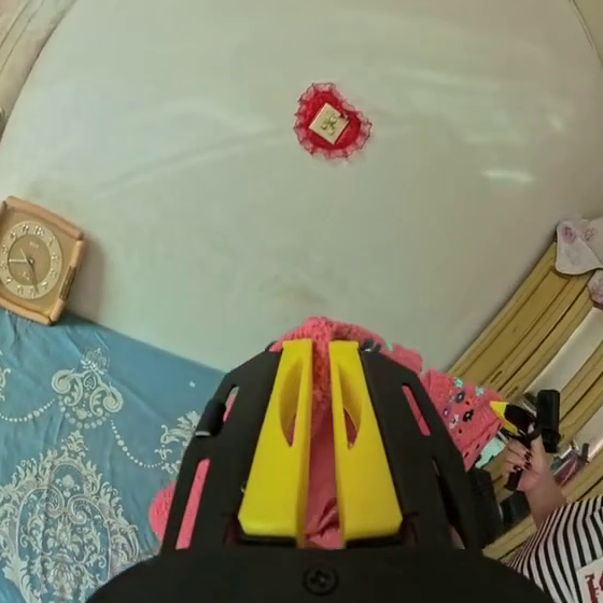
Camera-to-spot at (463, 202) range in metres? Leave out the unit.
1.31
What's the 3D distance the spot at (533, 295) to the spot at (355, 258) in metres? Leave out the unit.
1.35
Compare the depth of the spot at (317, 279) and the spot at (120, 126); which is closer to the camera?
spot at (120, 126)
